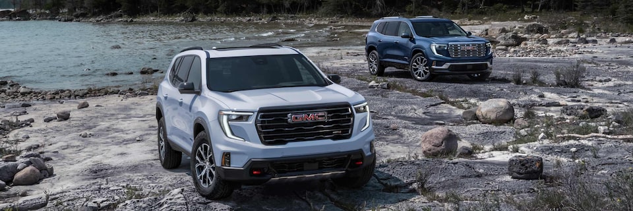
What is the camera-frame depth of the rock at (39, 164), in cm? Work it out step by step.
Edge pixels: (31, 157), (47, 169)
Actual size parallel to the image plane: about 27.9 cm
Size in the image = sqrt((47 - 31)^2 + (169 - 157)^2) = 20 px
Focal length: about 670 px
Depth = focal length * actual size / size in the image = 670 * 27.9 / 20 = 934.6 cm
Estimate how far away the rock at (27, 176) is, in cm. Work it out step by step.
Edge pixels: (13, 178), (42, 176)
Actual size parallel to the image plane: about 37.8 cm
Size in the image = sqrt((42 - 13)^2 + (178 - 176)^2) = 29 px
Depth = focal length * actual size / size in the image = 670 * 37.8 / 29 = 873.3 cm
